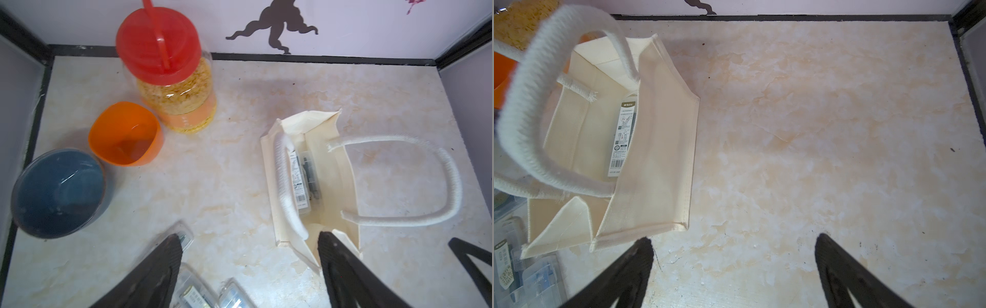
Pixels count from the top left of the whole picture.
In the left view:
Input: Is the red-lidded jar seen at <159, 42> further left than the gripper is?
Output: Yes.
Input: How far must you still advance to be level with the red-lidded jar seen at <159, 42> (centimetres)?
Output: 15.9 cm along the approach axis.
